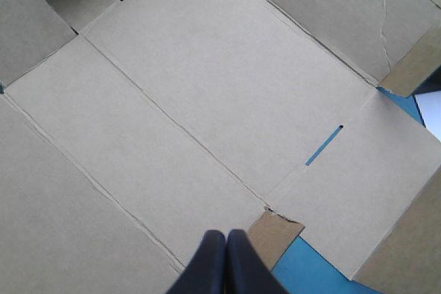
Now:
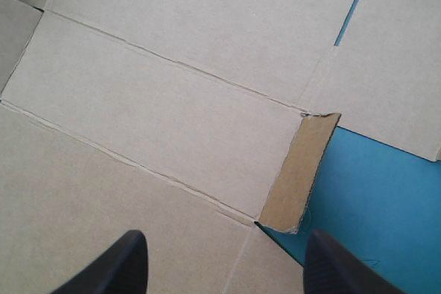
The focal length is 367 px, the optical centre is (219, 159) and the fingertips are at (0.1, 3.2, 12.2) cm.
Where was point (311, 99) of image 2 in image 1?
[276, 198]
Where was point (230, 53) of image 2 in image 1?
[226, 137]
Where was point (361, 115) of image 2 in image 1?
[309, 225]
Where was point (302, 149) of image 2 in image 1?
[262, 238]
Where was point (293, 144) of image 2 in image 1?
[252, 229]
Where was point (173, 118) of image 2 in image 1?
[160, 170]
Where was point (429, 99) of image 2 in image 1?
[359, 231]
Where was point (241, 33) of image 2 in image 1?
[239, 126]
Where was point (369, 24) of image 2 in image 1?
[335, 159]
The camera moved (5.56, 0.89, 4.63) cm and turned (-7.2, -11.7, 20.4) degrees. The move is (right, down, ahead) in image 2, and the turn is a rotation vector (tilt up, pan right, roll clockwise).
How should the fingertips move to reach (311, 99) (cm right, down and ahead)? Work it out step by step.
Match in image 1: (276, 198)
Lens distortion: small
Without the rotation = (276, 198) rotated by (7.2, 11.7, -20.4) degrees = (357, 116)
Parallax in x = 357 − 311 = 46 px
Pixels from centre = 357 − 219 = 138 px
Depth = (focal length × move right − pixels from centre × move ahead) / parallax = (367 × 5.56 − 138 × 4.63) / 46 = (2040.52 − 638.94) / 46 = 1401.58 / 46 = 30.5 cm
Right of the camera = (x − centre x) × depth / focal length = (311 − 219) × 30.5 / 367 = 7.6 cm
Down from the camera = (y − centre y) × depth / focal length = (99 − 159) × 30.5 / 367 = -5.0 cm
Offset = (right, down, depth) − fingertips = (7.6, -5.0, 30.5) − (0.1, 3.2, 12.2) = (7.5, -8.2, 18.3) cm
Between the fingers? no
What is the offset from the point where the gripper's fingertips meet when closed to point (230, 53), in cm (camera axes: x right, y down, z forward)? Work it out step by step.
Match in image 1: (226, 137)
Lens distortion: small
Without the rotation = (226, 137) rotated by (7.2, 11.7, -20.4) degrees = (285, 75)
Parallax in x = 285 − 230 = 55 px
Pixels from centre = 285 − 219 = 66 px
Depth = (focal length × move right − pixels from centre × move ahead) / parallax = (367 × 5.56 − 66 × 4.63) / 55 = (2040.52 − 305.58) / 55 = 1734.94 / 55 = 31.5 cm
Right of the camera = (x − centre x) × depth / focal length = (230 − 219) × 31.5 / 367 = 0.9 cm
Down from the camera = (y − centre y) × depth / focal length = (53 − 159) × 31.5 / 367 = -9.1 cm
Offset = (right, down, depth) − fingertips = (0.9, -9.1, 31.5) − (0.1, 3.2, 12.2) = (0.8, -12.3, 19.3) cm
Between the fingers? no
